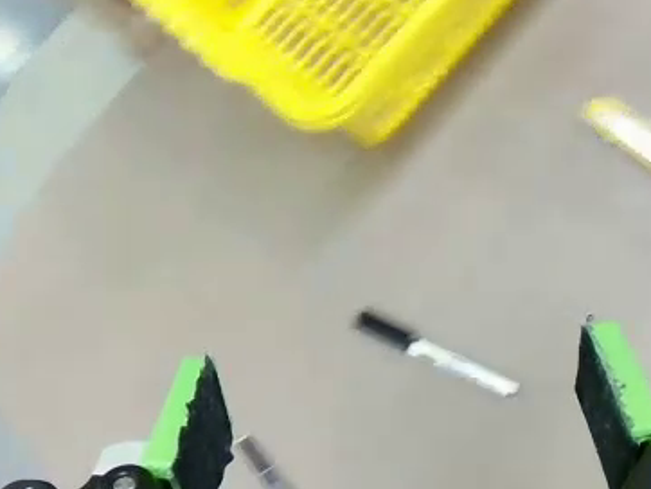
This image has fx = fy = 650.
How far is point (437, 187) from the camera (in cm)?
52.8
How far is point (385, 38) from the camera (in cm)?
56.8
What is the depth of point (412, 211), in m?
0.53
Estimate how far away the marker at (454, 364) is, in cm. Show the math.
True size ≈ 13.8 cm
Opposite edges: (357, 316), (513, 393)
Apparent size = √((513 - 357)² + (393 - 316)²) = 174 px
Depth = focal length × true size / apparent size = 650 × 13.8 / 174 = 51.6 cm
